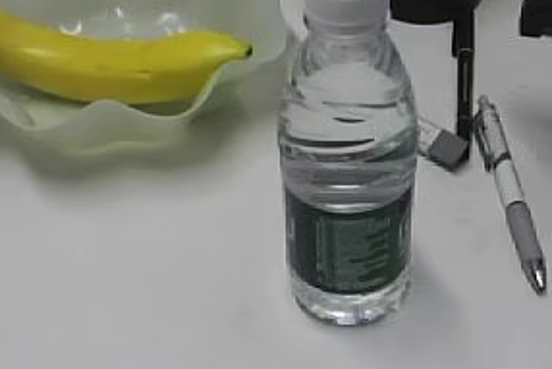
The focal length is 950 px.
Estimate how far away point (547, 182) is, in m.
0.51
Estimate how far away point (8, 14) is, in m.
0.56
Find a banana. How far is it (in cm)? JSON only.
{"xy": [139, 72], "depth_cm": 53.6}
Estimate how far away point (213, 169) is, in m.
0.53
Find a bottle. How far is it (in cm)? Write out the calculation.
Pixel: (350, 103)
Endpoints: (280, 140), (415, 140)
Apparent span = 415 - 280 = 135 px
True span ≈ 5.5 cm
Depth = focal length × true span / apparent span = 950 × 5.5 / 135 = 38.7 cm
